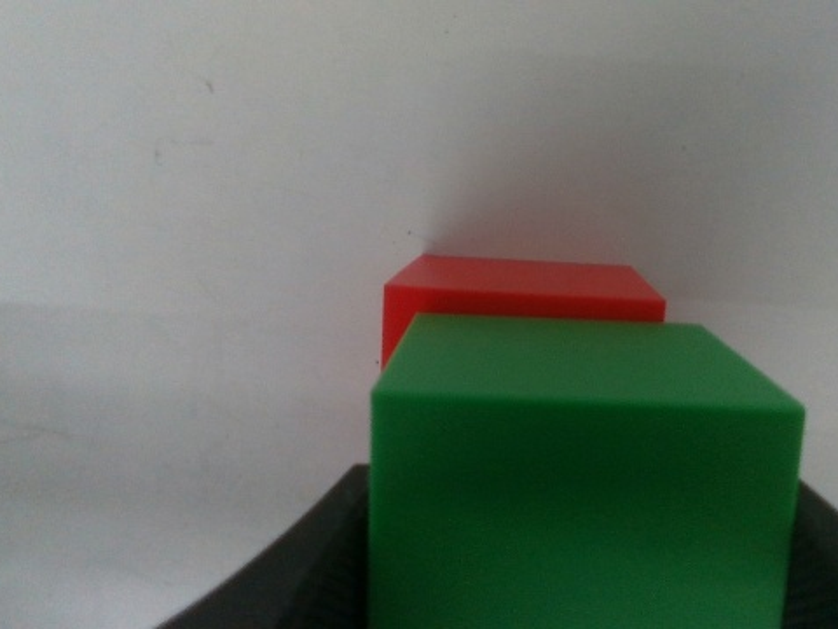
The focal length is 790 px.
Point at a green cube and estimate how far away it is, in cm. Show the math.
Location: (583, 470)
Opposite edges: (370, 470), (798, 470)
Size in the image = 798 − 370 = 428 px
True size ≈ 5.5 cm
Depth = focal length × true size ÷ size in the image = 790 × 5.5 ÷ 428 = 10.2 cm
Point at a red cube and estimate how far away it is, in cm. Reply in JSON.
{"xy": [522, 290], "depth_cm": 16.0}
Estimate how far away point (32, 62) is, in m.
0.180
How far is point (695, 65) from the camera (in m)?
0.176
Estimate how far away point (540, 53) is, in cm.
17.6
